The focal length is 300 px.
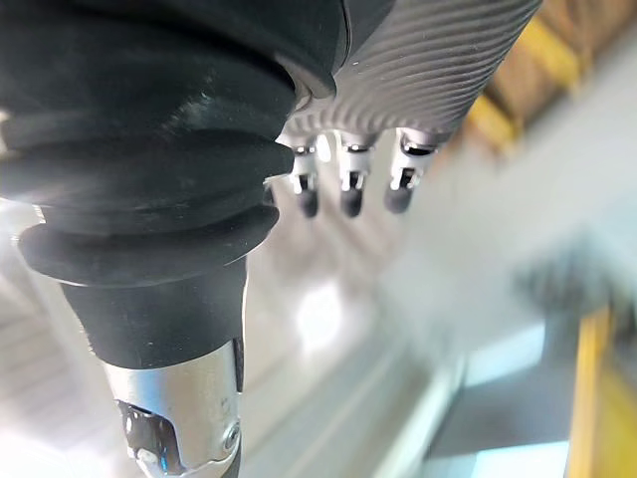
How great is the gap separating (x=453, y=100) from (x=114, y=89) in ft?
0.29

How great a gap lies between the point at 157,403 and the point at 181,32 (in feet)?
0.24

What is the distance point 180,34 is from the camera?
0.04 meters

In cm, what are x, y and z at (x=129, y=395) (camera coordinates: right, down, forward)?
(-4.2, 3.4, 6.9)

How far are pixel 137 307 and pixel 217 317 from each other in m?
0.02

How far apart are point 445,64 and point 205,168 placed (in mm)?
69

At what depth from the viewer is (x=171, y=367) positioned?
0.07 m

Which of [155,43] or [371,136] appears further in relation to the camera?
[371,136]

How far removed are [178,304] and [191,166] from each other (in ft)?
0.10

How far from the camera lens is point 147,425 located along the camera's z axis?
7.1 centimetres

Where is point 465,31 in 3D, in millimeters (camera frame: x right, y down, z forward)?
(35, -50, 67)

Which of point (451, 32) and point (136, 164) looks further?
point (451, 32)

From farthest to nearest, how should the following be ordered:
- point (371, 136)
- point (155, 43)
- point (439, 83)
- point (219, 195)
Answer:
point (371, 136)
point (439, 83)
point (219, 195)
point (155, 43)

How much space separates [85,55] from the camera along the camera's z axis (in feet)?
0.12

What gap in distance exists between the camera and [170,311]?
6.3cm

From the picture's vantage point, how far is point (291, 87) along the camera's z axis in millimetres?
64

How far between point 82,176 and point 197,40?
0.081 feet

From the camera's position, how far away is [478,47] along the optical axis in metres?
0.07

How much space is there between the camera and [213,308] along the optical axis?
0.07 m

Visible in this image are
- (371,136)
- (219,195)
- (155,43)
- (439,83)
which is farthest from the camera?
(371,136)

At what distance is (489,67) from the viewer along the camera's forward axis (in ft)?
0.26

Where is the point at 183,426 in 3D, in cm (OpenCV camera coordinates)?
(-3.1, 4.3, 7.4)

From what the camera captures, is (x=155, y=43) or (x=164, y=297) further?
(x=164, y=297)
